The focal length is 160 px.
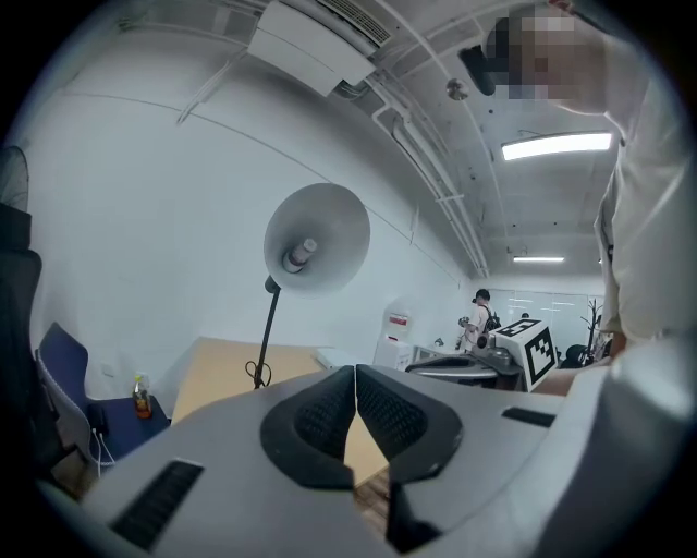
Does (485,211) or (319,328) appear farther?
(485,211)

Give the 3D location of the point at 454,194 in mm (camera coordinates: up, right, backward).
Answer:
(1128, 1323, -1766)

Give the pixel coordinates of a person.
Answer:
(479, 317)

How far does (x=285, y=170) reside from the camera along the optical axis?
107.7 cm

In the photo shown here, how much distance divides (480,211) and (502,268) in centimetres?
203.9

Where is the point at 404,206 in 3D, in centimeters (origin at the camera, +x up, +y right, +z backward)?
(100.7, 70.1, -202.0)

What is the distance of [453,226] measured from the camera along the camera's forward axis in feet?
7.88

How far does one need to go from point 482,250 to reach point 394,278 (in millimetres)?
3290

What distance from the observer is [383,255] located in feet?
5.85

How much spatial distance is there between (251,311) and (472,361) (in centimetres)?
118.1

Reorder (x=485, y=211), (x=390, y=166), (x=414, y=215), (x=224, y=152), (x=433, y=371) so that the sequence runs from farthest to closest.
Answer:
(x=485, y=211), (x=414, y=215), (x=390, y=166), (x=224, y=152), (x=433, y=371)

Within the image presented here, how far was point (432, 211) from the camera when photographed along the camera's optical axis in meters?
2.56

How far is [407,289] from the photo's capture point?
2.10 metres

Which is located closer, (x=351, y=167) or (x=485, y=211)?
(x=351, y=167)

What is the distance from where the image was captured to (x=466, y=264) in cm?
395.8

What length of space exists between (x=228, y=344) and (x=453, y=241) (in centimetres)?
407.2

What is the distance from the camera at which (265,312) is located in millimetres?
1058

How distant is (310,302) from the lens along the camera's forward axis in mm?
1272
